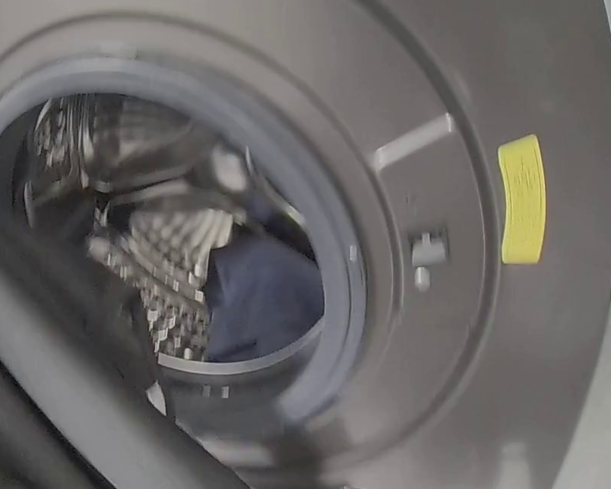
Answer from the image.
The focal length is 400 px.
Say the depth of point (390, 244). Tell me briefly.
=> About 21.4 centimetres.
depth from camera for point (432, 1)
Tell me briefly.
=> It's 15.4 centimetres away.
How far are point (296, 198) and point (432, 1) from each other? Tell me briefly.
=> Close to 10.7 centimetres.
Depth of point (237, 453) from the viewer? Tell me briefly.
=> 32.1 centimetres from the camera.
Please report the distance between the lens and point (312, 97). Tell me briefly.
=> Around 18.6 centimetres.
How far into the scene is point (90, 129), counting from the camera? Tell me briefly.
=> It's 51.9 centimetres away.
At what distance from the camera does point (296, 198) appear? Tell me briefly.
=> It's about 20.5 centimetres away.
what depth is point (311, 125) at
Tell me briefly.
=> Approximately 19.1 centimetres.
